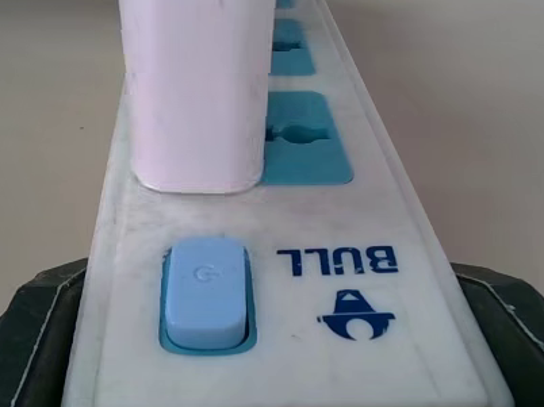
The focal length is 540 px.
distance from the blue switch at 203,295 to the charger at 195,35 is roughly 3.5cm
Looking at the spot at 317,191 and the spot at 10,352, the camera sits closer to the spot at 10,352.
The blue switch at 203,295 has a depth from the camera of 6.8cm.
Relative to the camera, the spot at 230,183 sits at a depth of 8.6cm.
